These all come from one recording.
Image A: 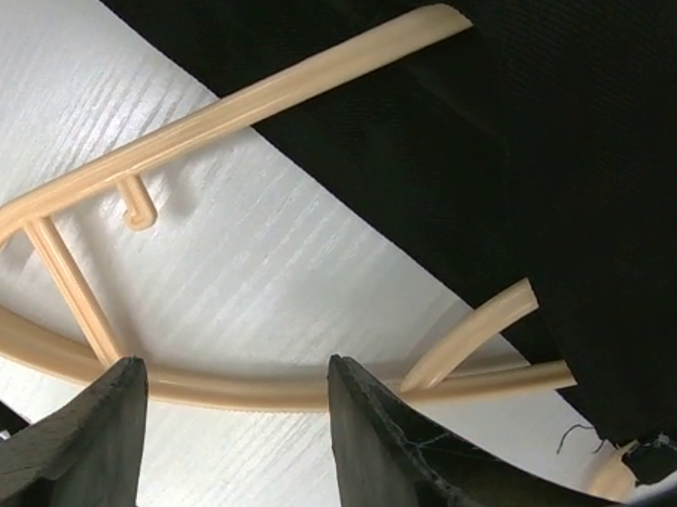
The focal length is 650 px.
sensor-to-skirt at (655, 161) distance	0.16 m
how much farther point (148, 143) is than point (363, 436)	0.07 m
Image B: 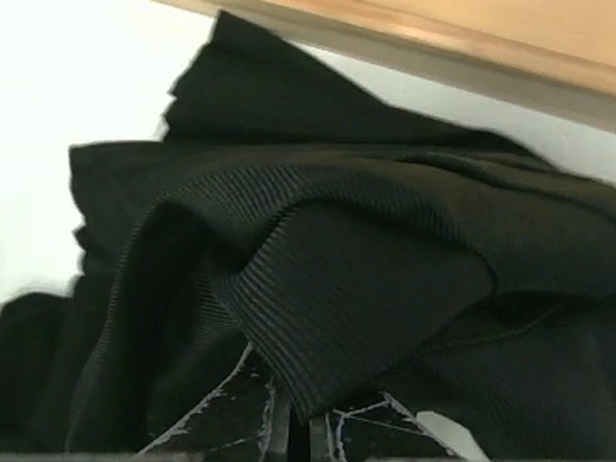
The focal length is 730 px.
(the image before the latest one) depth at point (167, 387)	0.21 m
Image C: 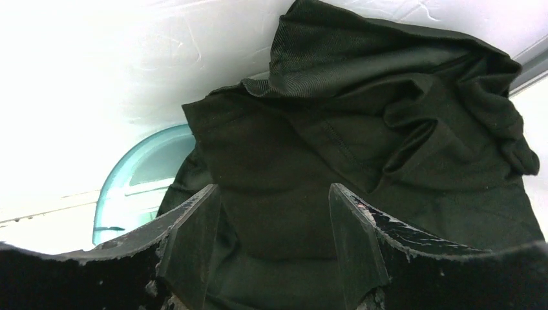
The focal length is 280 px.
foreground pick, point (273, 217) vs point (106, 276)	Point (106, 276)
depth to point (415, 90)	0.19 m
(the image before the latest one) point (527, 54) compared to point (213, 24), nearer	Point (527, 54)
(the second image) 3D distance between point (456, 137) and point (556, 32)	0.10 m
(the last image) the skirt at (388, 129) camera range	0.22 m
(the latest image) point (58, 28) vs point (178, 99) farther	Point (178, 99)
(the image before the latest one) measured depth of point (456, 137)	0.45 m
